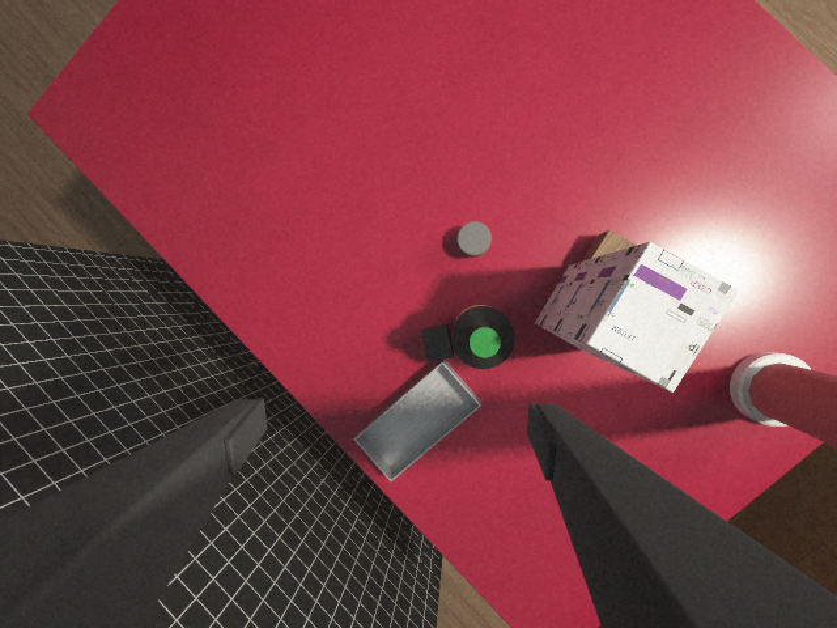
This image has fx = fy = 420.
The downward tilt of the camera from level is 83 deg.
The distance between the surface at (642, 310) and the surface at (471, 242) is 25.7 cm.
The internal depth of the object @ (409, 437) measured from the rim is 2.7 cm.
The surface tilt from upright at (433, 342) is 90 deg.
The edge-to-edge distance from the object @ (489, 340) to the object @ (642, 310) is 3.8 cm.
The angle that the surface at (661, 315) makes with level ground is 0 deg.
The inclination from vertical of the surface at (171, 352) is 0 deg.
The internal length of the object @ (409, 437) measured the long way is 15.5 cm.
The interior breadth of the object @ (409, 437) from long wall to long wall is 7.1 cm.
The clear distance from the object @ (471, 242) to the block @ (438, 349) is 9.4 cm.
